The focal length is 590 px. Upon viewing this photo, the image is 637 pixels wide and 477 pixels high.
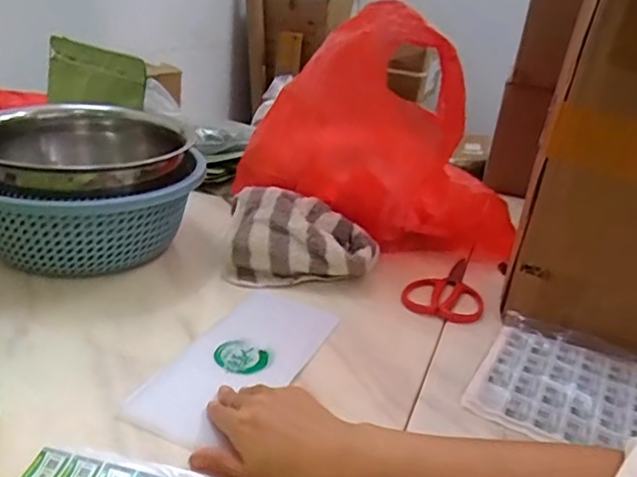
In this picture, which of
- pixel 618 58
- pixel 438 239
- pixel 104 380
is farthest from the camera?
pixel 438 239

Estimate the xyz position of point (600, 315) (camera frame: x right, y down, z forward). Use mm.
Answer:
(293, 80, 624)

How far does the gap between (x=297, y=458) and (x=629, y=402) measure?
359 mm

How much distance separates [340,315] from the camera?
2.289 ft

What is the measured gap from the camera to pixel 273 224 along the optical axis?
742 millimetres

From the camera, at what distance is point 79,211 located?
2.033 feet

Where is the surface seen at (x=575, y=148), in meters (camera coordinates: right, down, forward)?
(0.258, -0.091, 0.602)

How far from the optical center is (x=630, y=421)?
0.56 m

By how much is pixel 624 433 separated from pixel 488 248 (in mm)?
389

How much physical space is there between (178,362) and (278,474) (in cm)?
19.6

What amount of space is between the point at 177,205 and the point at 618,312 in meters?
0.51

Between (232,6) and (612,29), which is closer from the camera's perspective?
(612,29)

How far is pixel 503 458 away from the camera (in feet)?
1.33

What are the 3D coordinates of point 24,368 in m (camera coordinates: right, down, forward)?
(-0.279, 0.124, 0.548)

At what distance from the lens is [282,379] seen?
1.885 ft

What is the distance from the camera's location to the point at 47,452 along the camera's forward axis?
1.479 feet

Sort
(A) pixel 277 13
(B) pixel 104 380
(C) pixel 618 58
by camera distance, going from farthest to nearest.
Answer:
(A) pixel 277 13 → (C) pixel 618 58 → (B) pixel 104 380

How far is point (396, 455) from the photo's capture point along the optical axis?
1.348 ft

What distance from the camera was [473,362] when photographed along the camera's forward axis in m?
0.62

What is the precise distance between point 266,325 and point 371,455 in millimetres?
256

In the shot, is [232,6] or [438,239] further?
[232,6]

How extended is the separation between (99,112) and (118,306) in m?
0.32
